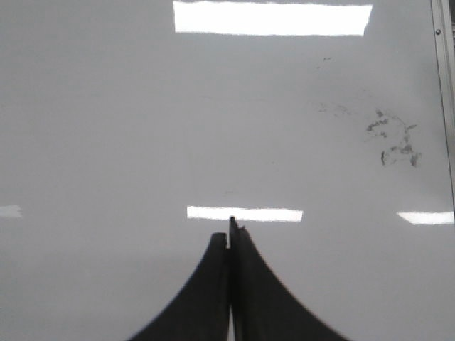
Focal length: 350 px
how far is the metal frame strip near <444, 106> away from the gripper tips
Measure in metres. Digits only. 0.346
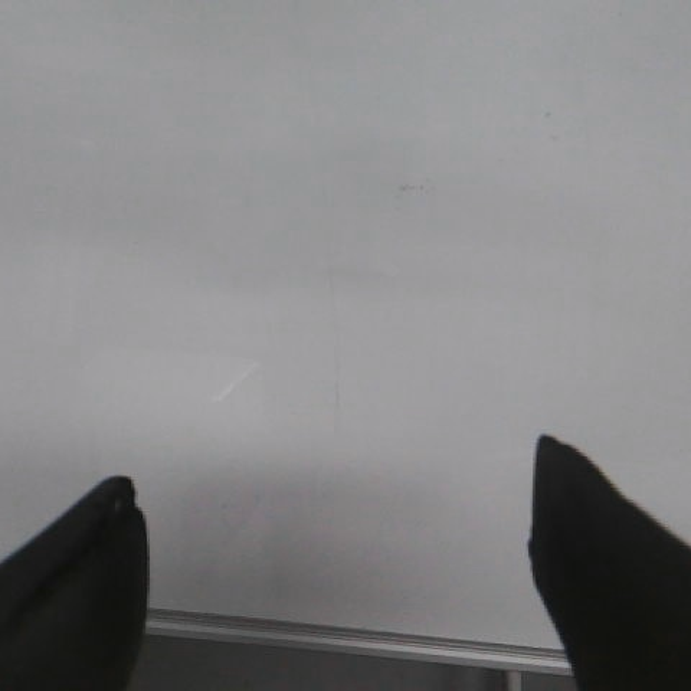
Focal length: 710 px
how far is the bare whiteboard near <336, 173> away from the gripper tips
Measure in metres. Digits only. 0.175
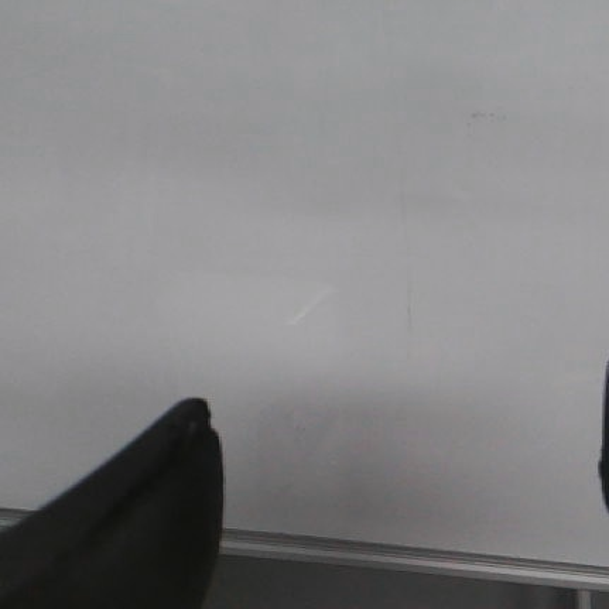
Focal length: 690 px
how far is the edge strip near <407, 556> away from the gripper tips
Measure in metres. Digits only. 0.304
